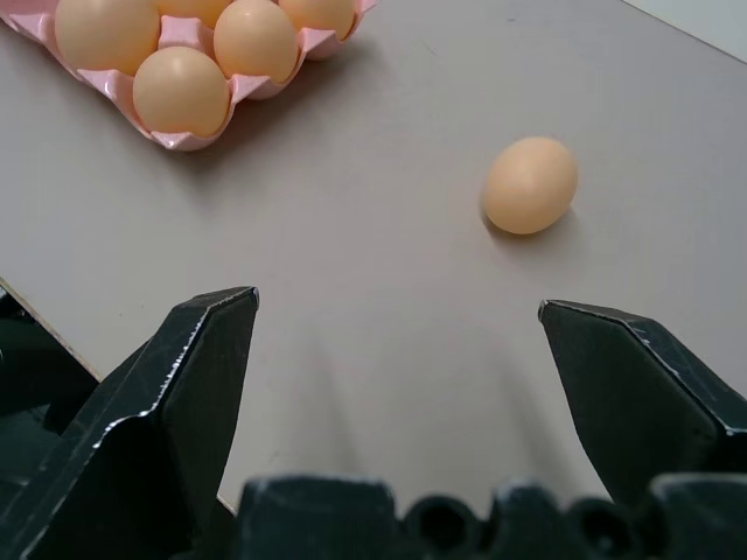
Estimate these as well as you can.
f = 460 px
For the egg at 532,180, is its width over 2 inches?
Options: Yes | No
No
